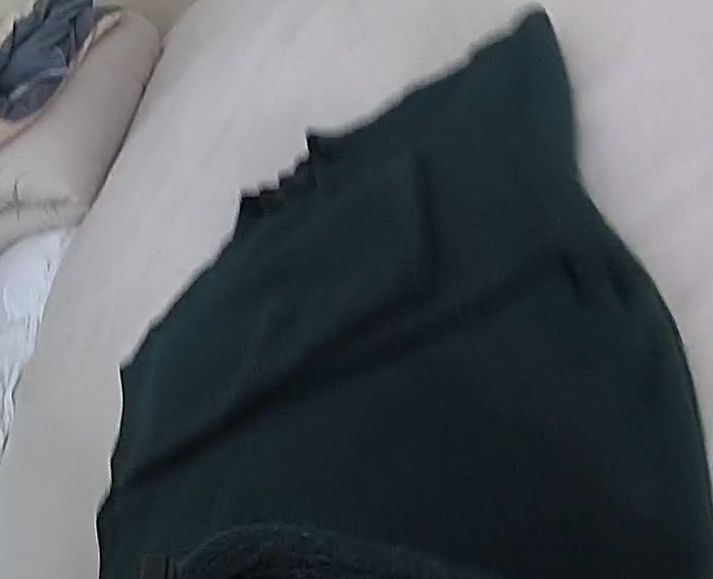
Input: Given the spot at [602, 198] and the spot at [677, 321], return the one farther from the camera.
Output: The spot at [602, 198].
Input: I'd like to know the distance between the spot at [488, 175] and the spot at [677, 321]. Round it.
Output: 0.13 meters.
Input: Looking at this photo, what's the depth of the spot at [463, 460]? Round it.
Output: 0.23 meters.
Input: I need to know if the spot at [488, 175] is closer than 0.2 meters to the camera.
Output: No.
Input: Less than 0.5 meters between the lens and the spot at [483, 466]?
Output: Yes.
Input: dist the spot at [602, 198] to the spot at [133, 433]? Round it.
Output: 0.38 meters.
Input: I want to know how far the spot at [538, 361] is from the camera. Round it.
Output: 0.22 meters.
